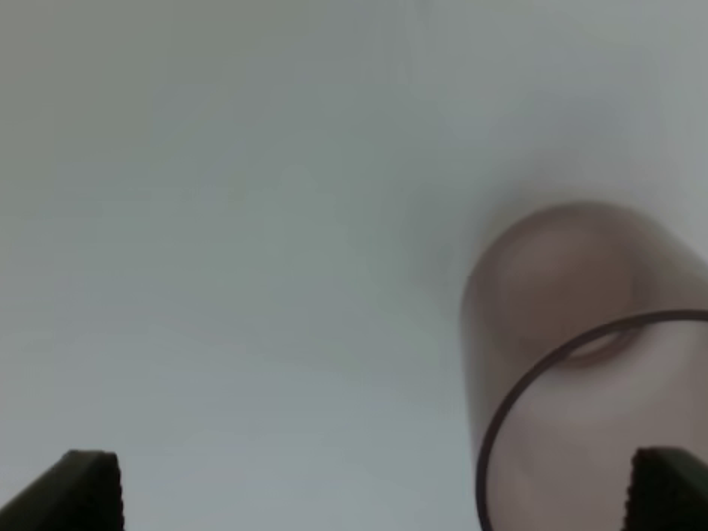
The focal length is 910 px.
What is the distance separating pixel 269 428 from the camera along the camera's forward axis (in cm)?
27.5

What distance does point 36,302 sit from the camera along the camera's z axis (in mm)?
264

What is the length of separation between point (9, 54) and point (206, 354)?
0.10 m

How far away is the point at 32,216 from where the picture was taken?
10.05 inches

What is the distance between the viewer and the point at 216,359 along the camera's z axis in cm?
26.8

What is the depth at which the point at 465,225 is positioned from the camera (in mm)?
253

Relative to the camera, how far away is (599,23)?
23.5 cm

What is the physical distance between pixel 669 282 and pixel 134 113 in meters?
0.15

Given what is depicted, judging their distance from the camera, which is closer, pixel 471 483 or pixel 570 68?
pixel 570 68

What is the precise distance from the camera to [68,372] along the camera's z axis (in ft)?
0.89

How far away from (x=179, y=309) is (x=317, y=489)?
0.232 ft

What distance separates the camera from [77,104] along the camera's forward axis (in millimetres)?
245

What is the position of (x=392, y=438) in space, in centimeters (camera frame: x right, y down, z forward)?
(1.1, 5.2, 27.5)

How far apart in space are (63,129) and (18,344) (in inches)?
2.62

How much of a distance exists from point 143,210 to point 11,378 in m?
0.07

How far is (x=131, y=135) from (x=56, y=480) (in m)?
0.16

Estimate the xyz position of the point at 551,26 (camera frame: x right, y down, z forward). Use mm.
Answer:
(51, -61, 235)

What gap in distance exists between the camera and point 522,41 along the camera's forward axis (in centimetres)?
23.6

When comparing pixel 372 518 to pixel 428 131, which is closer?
pixel 428 131

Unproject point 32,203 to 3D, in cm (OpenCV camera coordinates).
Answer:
(-9.0, -1.7, 25.4)

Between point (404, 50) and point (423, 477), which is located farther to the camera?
point (423, 477)
